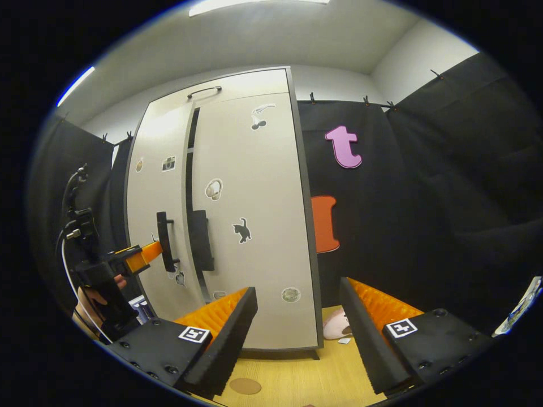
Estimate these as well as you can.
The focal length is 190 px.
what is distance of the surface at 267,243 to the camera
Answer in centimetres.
Its depth is about 37.4cm.
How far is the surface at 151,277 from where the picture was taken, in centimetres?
Estimated at 39.9cm.
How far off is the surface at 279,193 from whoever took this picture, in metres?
0.381m, roughly.
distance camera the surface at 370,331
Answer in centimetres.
6.1cm, roughly.
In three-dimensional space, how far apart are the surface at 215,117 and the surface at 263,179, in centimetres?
About 24.7cm, straight-line.
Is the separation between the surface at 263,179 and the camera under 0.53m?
Yes.
